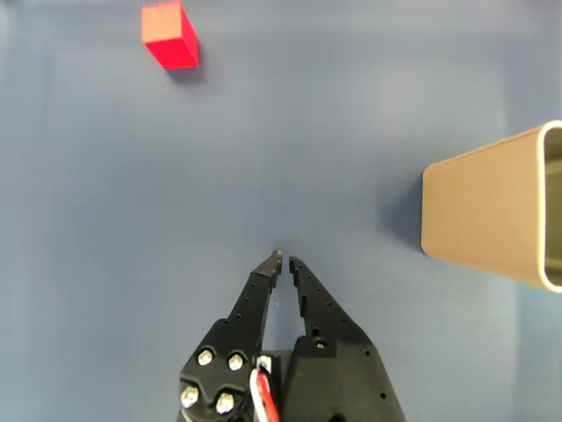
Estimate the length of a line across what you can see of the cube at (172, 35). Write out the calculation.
True size ≈ 3.8 cm
Edges: (142, 38), (195, 33)
Size in pixels = √((195 - 142)² + (38 - 33)²) = 53 px
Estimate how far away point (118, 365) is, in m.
0.17
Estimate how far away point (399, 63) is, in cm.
16.5
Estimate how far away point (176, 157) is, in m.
0.17
